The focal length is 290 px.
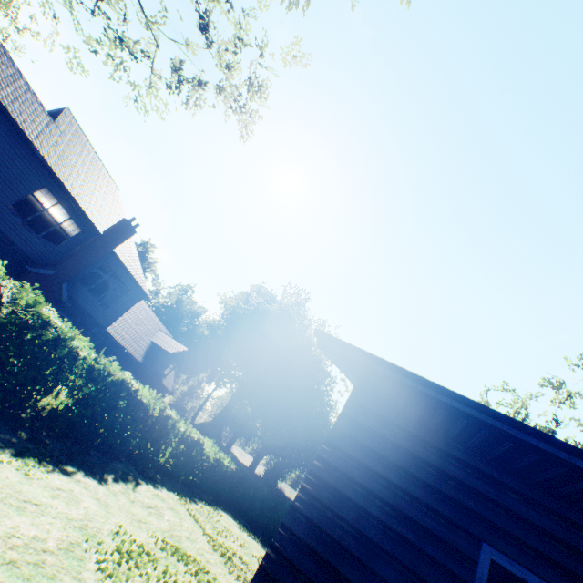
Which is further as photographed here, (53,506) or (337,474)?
(53,506)

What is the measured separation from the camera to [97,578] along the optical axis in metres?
4.79

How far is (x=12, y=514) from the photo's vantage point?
461cm

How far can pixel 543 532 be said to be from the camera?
3.38m

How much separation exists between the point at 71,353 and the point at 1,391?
66.1 inches

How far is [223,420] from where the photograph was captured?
172 feet

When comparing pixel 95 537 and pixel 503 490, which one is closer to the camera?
pixel 503 490

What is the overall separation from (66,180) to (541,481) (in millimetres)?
20513

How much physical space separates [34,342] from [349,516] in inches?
349

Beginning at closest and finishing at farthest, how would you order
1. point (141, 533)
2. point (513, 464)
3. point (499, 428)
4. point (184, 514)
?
point (499, 428)
point (513, 464)
point (141, 533)
point (184, 514)

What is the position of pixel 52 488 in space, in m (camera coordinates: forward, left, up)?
(6.29, 5.16, -4.25)

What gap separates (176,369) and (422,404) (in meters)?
84.8

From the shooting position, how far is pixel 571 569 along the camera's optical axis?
316 cm

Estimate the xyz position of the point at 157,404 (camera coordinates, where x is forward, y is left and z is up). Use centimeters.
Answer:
(1288, 593, -497)

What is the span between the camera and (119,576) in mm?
5098

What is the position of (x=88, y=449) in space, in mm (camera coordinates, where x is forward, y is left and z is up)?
(9445, 6567, -5121)

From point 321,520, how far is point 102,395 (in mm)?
9502

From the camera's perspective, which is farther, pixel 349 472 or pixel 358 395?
pixel 358 395

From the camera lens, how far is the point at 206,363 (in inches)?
2141

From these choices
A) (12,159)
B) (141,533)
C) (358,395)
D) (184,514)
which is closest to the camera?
(358,395)

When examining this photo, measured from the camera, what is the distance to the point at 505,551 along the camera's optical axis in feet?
10.9

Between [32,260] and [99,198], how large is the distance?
221 inches

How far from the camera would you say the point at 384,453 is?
412 cm
